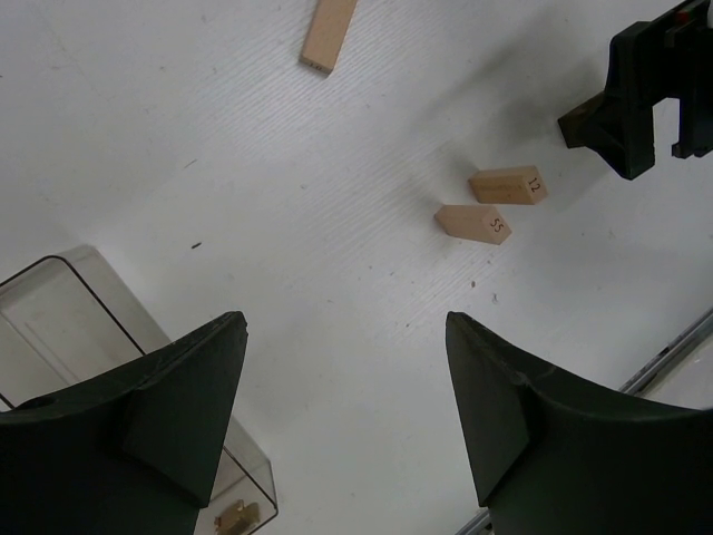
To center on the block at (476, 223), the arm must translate right.
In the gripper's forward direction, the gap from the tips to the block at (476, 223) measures 142 millimeters.
